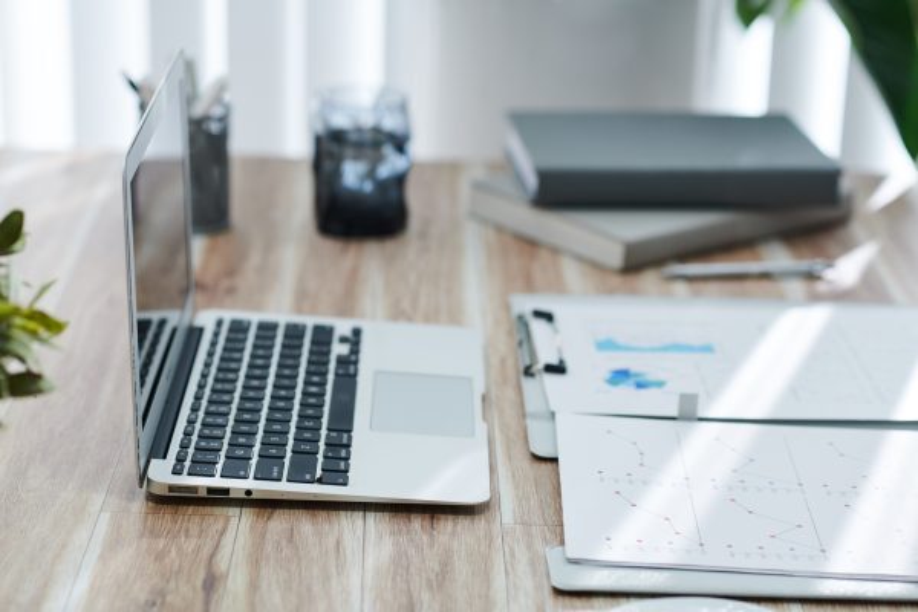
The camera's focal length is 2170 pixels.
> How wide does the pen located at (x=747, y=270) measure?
0.01 meters.
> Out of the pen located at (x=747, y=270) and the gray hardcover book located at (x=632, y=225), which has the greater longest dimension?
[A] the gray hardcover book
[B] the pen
A
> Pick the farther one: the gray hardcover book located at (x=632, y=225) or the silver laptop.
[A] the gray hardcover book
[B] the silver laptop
A
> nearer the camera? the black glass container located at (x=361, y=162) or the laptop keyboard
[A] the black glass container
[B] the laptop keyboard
B
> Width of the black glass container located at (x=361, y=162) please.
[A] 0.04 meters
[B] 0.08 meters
B
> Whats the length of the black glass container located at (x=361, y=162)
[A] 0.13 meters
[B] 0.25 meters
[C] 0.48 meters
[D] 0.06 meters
A
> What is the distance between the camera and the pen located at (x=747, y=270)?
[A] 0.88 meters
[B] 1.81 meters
B
